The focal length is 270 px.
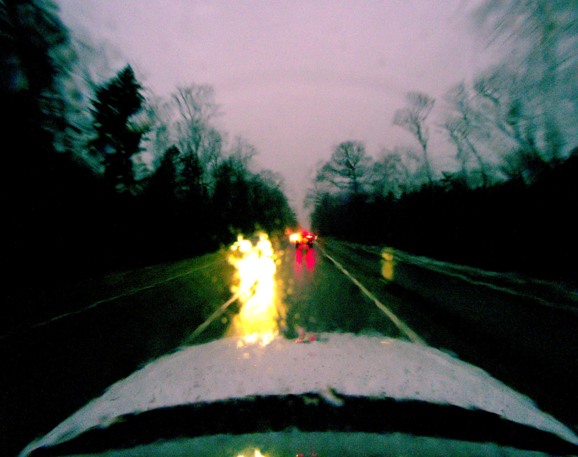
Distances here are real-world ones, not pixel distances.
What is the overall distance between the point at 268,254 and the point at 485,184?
39139 millimetres

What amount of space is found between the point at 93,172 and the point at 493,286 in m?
18.6

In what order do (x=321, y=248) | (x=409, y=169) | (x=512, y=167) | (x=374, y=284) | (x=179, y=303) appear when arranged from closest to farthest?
(x=179, y=303)
(x=374, y=284)
(x=512, y=167)
(x=409, y=169)
(x=321, y=248)

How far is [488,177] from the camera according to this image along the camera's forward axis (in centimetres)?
4106

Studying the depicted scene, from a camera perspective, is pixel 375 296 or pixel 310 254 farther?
pixel 310 254

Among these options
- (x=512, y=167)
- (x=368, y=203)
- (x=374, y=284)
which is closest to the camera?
(x=374, y=284)

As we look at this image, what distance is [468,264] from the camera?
518 inches

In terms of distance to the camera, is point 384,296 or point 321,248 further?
point 321,248

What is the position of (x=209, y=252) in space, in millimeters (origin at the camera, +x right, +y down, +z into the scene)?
(-8160, 2489, 28233)

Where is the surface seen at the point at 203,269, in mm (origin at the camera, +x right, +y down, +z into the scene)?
(-4249, 2001, 13607)

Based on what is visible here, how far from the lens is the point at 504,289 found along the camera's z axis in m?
7.11

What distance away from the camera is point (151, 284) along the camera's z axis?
29.8 feet

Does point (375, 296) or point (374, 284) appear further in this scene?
point (374, 284)

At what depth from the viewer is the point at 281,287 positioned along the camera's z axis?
25.1 ft

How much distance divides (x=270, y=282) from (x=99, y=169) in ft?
42.3

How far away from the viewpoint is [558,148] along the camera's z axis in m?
15.0

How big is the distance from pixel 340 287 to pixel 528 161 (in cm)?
1849

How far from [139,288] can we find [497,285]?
10854 millimetres

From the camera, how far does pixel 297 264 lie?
1017 inches

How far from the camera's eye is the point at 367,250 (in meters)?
8.63

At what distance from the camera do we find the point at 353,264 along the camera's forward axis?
12.7 meters

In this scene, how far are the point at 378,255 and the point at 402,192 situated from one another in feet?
62.7

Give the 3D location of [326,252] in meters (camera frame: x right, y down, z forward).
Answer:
(2.79, 1.78, 19.54)
